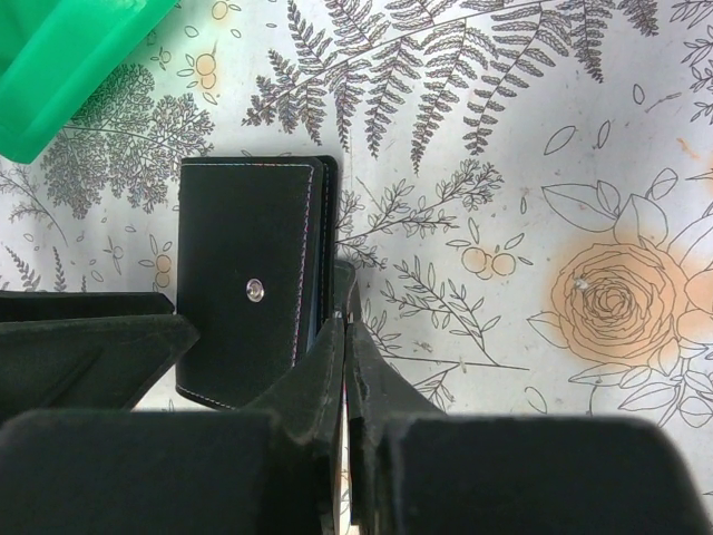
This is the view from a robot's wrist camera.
Who's farther from the camera here, the surface at (84, 402) or the surface at (166, 396)?
=> the surface at (166, 396)
Tell me the distance between the surface at (105, 303) and the surface at (84, 402). Answer in millimetres.
=> 58 mm
From the camera's point of view, which is nearer: the surface at (57, 406) or the surface at (105, 303)?
=> the surface at (57, 406)
How far from the camera would you say the surface at (586, 243) is in millimetres?
=> 163 mm
